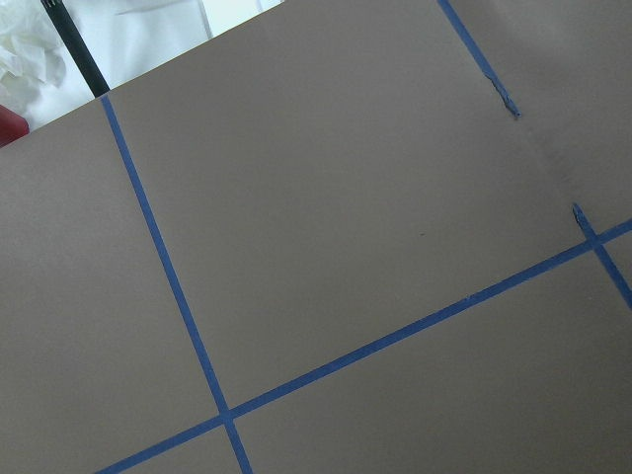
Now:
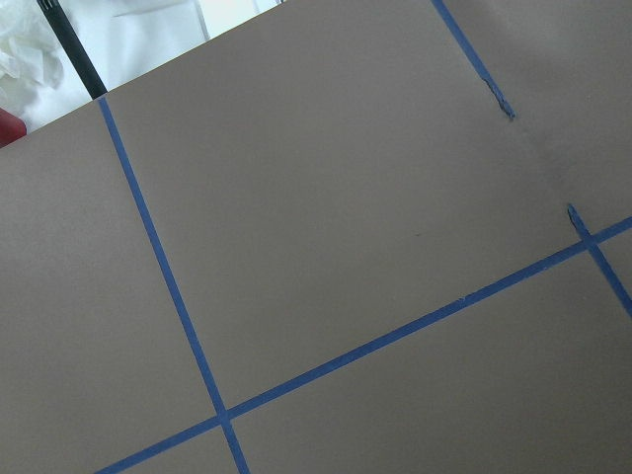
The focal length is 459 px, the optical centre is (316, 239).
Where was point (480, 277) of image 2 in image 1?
[484, 277]
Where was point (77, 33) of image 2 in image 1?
[80, 30]
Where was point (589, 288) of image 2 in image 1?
[594, 288]
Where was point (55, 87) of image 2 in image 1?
[58, 85]
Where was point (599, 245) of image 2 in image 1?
[605, 245]
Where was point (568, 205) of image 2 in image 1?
[573, 205]
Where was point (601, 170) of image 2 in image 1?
[607, 169]
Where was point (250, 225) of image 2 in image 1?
[253, 224]
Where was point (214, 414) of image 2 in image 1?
[217, 413]
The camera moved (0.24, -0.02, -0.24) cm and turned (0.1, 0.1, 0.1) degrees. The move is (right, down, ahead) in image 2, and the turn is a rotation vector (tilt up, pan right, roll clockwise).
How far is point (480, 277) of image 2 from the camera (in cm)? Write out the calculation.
Match in image 1: (484, 277)
Lens distortion: small
With the camera's turn undone = (484, 277) rotated by (-0.1, -0.1, -0.1) degrees = (483, 277)
Shift in x = 483 − 480 = 3 px, too small to triangulate
Depth ≈ 45.6 cm
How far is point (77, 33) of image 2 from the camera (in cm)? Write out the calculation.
Match in image 1: (80, 30)
Lens distortion: small
With the camera's turn undone = (80, 30) rotated by (-0.1, -0.1, -0.1) degrees = (79, 31)
Shift in x = 79 − 77 = 2 px, too small to triangulate
Depth ≈ 69.2 cm
